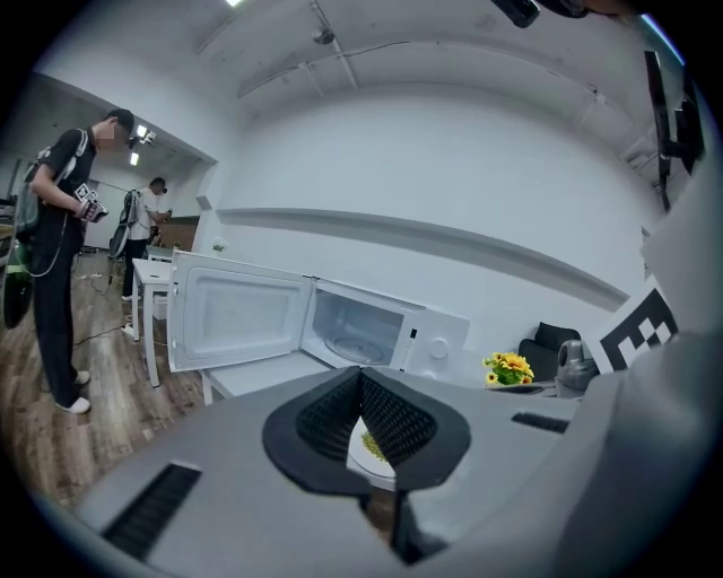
- From the camera's viewpoint, is the spot at pixel (432, 271) closer in than the spot at pixel (455, 326)?
- No.
- Which is nearer to us in this shot, the spot at pixel (228, 239) or the spot at pixel (238, 324)? Tell me briefly.
- Should be the spot at pixel (238, 324).
- Depth of the spot at pixel (257, 164) from the viewer (centimetres)? Tell me briefly.
- It's about 157.3 centimetres away.
- Where along the depth axis is the spot at pixel (389, 324), counting from the camera (centimetres)? Tell me briefly.
- Approximately 68.0 centimetres.
